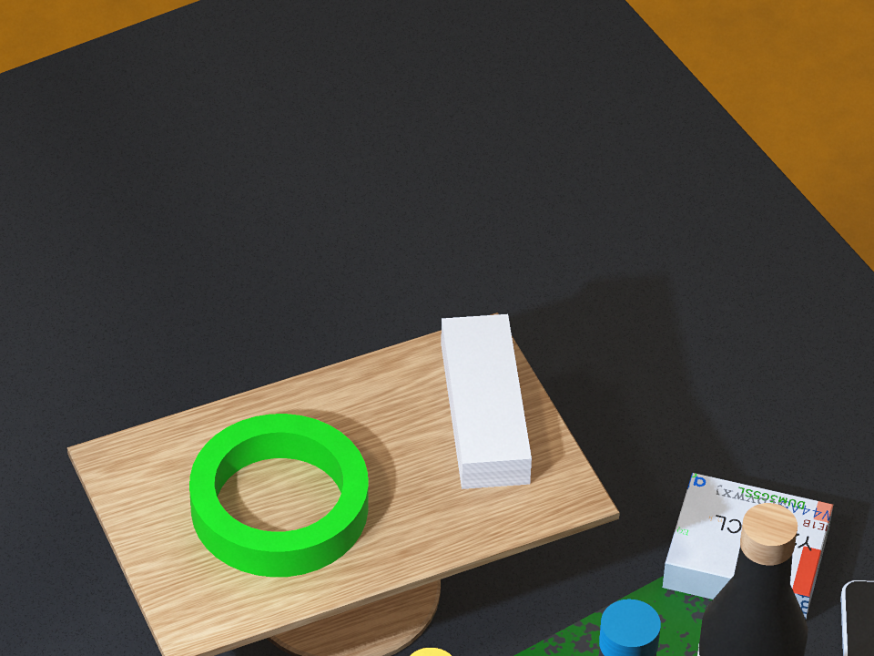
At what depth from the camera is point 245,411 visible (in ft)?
6.400

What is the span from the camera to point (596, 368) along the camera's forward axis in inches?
83.58

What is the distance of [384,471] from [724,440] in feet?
0.894

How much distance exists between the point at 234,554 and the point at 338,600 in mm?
66

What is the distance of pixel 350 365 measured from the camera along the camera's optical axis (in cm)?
197.7

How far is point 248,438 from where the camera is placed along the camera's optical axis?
1.905 m

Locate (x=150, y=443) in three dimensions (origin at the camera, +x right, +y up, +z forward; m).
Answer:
(-0.173, -0.070, 1.932)

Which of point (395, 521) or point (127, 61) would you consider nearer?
point (395, 521)

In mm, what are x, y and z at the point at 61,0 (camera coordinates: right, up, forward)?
(-442, 386, 3761)

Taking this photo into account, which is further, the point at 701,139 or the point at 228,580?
the point at 701,139

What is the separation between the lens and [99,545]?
201.5 cm

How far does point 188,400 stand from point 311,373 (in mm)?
153

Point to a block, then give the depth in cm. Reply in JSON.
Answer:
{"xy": [485, 402], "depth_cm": 192.8}

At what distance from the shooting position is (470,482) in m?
1.908

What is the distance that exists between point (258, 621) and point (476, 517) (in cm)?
15.0

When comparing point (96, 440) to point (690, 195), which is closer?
point (96, 440)

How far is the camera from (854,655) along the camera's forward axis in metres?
1.956

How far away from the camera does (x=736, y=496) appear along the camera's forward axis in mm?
2016
